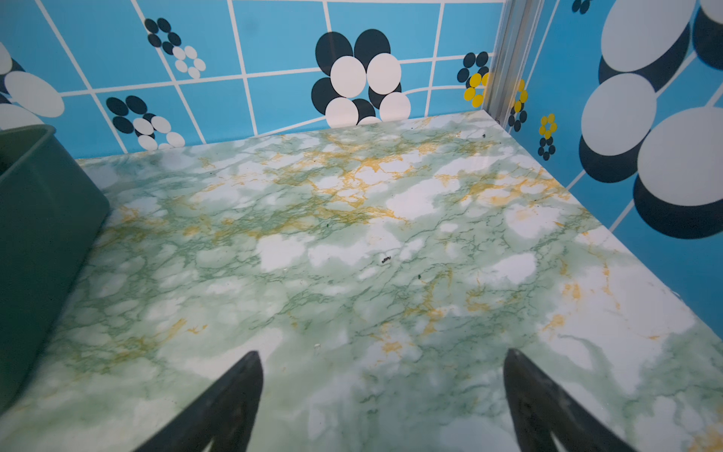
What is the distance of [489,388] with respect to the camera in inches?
6.04

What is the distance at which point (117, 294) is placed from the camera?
0.684 ft

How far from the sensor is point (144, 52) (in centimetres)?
33.4

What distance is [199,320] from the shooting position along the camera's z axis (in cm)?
19.0

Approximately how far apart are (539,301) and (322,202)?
215 mm

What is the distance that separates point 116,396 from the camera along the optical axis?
16.0cm

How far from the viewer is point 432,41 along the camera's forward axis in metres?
0.384

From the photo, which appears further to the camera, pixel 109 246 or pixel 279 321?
pixel 109 246

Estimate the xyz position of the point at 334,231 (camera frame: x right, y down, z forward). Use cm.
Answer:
(-4.5, 1.0, 24.7)

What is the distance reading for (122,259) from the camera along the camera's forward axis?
233mm

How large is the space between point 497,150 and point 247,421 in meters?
0.348

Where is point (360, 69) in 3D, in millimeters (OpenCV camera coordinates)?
(-32, -219, 391)

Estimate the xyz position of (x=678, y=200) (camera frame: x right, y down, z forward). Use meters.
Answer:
(0.262, -0.016, 0.221)

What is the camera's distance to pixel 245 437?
82 millimetres

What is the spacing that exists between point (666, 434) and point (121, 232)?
1.469ft

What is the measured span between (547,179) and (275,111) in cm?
39.6

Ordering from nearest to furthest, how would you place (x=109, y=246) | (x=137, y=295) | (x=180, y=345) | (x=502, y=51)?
(x=180, y=345) → (x=137, y=295) → (x=109, y=246) → (x=502, y=51)

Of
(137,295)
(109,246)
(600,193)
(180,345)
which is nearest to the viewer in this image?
(180,345)

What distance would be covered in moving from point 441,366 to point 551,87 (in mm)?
378

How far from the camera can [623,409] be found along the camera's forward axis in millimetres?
143

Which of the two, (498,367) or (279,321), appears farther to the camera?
(279,321)

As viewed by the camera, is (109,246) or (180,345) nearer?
(180,345)

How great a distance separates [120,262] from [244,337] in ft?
0.512
